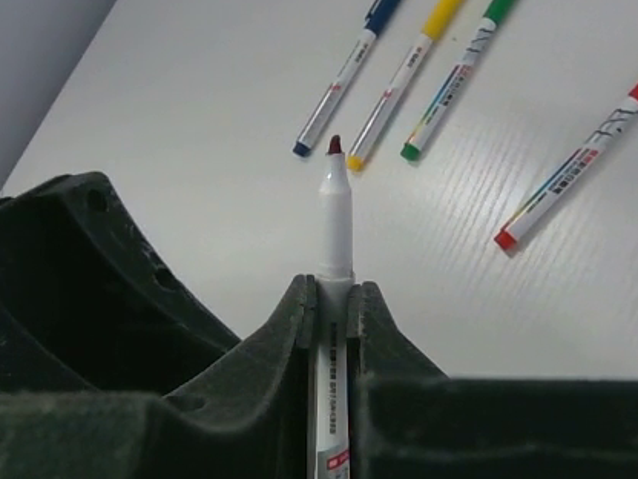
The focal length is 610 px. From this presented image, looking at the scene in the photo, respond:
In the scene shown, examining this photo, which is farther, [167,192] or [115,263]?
[167,192]

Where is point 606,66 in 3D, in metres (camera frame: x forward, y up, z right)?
(0.311, 0.093, 0.155)

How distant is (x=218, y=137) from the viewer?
475 millimetres

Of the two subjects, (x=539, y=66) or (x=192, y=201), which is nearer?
(x=539, y=66)

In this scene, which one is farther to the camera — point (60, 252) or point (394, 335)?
point (60, 252)

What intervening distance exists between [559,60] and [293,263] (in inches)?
7.85

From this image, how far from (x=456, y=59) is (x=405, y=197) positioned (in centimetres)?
9.6

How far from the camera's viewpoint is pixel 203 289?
0.42 meters

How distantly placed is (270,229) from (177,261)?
85 mm

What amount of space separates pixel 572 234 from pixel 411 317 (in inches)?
3.72

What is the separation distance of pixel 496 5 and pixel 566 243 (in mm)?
161

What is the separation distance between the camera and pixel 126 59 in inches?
23.55

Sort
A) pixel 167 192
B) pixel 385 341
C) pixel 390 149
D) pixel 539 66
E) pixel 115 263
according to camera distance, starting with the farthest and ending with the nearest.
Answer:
pixel 167 192 → pixel 390 149 → pixel 539 66 → pixel 115 263 → pixel 385 341

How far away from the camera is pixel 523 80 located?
1.104 ft

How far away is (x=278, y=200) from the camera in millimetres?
414

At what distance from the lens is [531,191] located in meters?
0.31

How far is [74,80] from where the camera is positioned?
644 millimetres

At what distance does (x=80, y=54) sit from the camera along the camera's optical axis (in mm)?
705

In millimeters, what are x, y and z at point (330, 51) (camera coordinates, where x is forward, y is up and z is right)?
(437, 137, 9)

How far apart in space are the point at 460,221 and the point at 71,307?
8.26 inches

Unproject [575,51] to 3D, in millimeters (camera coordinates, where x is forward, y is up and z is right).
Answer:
(324, 106, 144)

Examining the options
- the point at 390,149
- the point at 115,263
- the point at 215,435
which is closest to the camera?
the point at 215,435

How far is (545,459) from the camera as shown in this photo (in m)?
0.03
